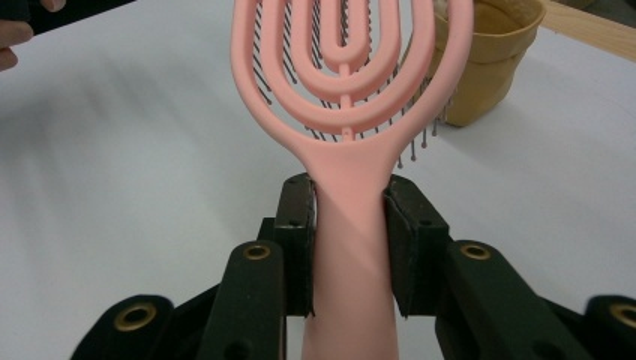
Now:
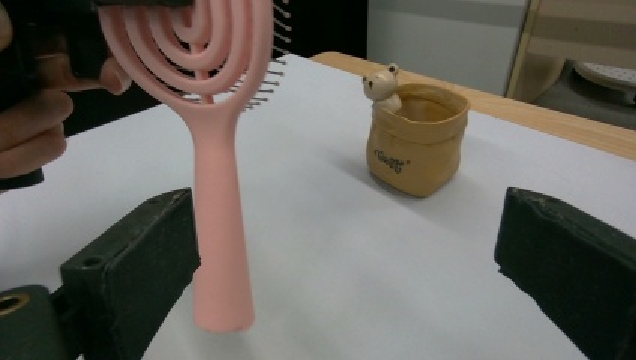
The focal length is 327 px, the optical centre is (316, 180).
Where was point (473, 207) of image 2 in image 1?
[517, 141]
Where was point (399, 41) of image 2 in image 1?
out of view
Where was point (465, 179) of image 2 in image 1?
[511, 106]
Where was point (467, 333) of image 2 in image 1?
hidden
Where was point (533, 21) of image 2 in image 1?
out of view
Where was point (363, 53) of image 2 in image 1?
out of view
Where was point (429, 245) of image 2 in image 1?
[464, 181]
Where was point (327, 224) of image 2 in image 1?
hidden
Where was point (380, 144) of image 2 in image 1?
hidden
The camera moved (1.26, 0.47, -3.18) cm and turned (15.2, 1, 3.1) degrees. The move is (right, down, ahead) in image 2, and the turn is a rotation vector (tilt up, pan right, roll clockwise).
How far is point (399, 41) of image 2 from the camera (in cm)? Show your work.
In image 1: out of view, so can't triangulate
Depth by eye: about 146.5 cm
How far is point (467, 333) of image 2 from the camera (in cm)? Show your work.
In image 1: hidden, so can't triangulate
Depth by eye: about 19.8 cm
